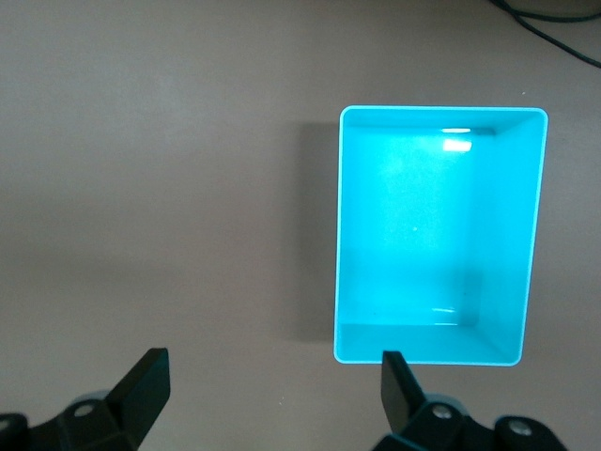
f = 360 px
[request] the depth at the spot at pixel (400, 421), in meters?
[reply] 0.120
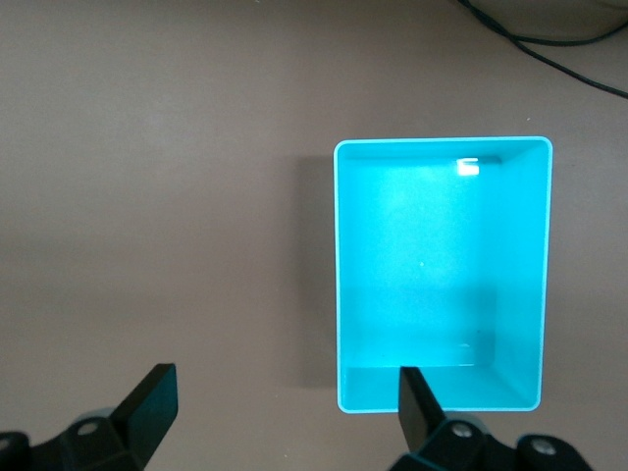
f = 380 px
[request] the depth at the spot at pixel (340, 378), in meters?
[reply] 0.449
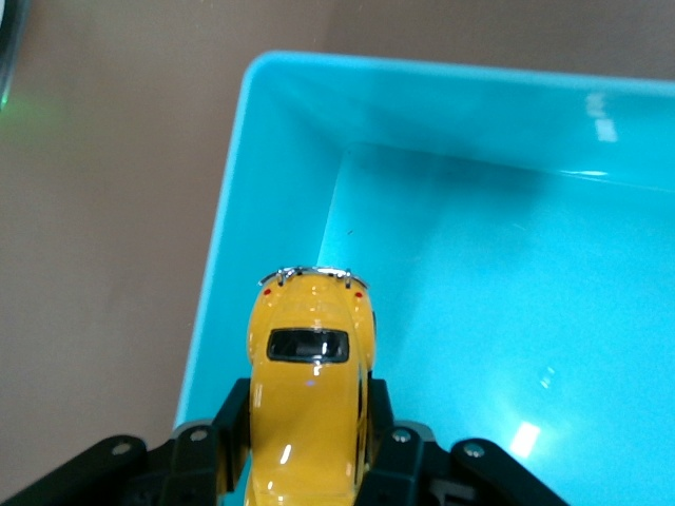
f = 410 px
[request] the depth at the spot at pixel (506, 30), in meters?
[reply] 0.240
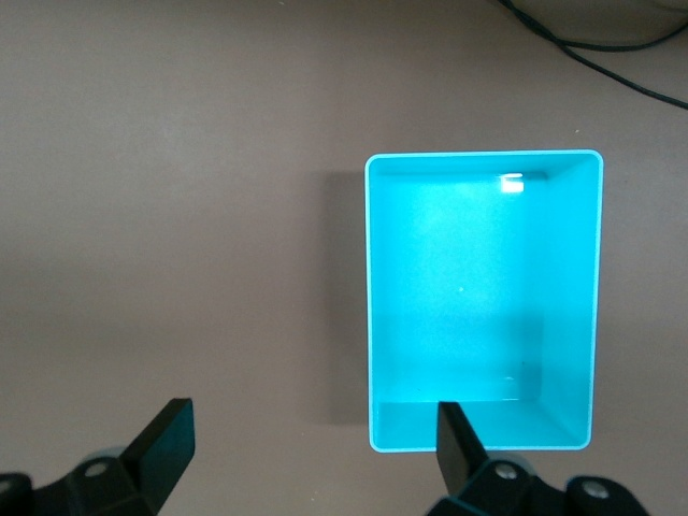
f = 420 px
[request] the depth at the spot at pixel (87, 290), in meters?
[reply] 0.548
